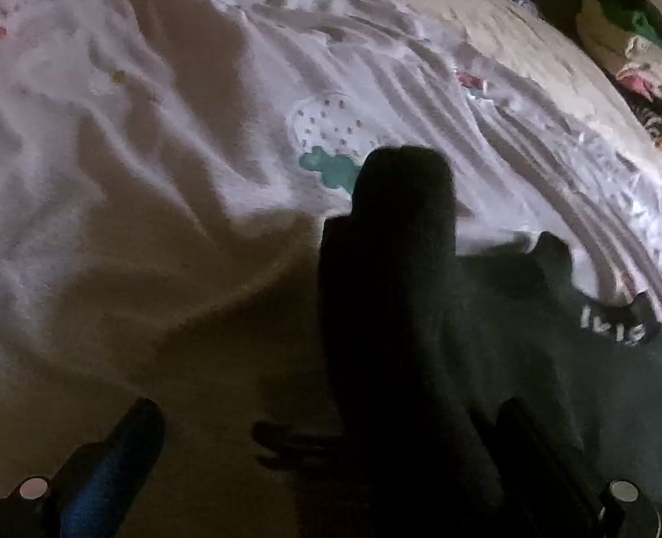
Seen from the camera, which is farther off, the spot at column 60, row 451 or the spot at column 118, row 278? spot at column 118, row 278
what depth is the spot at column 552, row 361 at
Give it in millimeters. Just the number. 169
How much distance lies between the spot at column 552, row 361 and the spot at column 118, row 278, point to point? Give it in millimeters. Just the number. 186
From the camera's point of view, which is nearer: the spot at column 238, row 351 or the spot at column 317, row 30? spot at column 238, row 351
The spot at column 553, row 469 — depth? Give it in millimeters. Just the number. 72
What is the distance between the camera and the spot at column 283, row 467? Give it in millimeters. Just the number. 120
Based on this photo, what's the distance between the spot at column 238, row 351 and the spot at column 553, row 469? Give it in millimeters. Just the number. 102
